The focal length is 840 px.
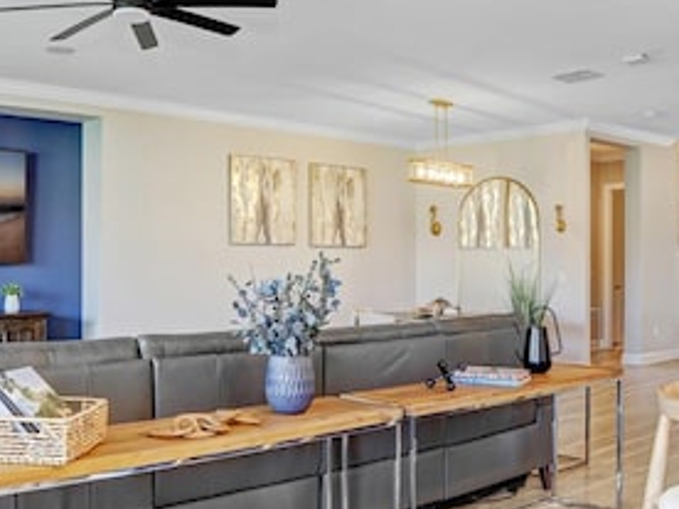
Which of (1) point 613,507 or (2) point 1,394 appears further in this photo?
(1) point 613,507

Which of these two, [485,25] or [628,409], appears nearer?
[485,25]

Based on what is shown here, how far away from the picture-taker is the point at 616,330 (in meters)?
12.6

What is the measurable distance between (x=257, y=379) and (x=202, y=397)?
0.27 meters

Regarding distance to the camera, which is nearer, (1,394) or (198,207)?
(1,394)

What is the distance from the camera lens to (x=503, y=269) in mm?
9838

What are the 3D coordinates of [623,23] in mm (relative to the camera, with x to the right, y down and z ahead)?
(1708, -1426, 5605)

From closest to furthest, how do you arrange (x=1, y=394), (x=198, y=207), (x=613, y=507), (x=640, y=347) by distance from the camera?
(x=1, y=394)
(x=613, y=507)
(x=198, y=207)
(x=640, y=347)

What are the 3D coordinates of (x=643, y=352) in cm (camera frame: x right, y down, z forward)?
(345, 116, 1052)

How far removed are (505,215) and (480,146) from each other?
86cm

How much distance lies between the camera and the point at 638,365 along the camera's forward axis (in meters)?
10.4

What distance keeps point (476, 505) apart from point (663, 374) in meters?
5.86

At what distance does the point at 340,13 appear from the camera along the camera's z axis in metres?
5.15

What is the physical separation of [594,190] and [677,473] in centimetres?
815

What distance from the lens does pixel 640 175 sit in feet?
34.2

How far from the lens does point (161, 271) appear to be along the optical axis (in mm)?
7806

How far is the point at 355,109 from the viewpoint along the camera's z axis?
27.2 ft

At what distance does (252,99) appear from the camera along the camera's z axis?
25.3ft

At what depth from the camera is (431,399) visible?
324 cm

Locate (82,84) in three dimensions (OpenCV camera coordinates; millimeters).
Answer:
(-2157, -1424, 6803)

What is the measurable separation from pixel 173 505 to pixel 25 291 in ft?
15.8

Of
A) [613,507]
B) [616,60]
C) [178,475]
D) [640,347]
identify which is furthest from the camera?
[640,347]

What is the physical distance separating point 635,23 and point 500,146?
435 centimetres
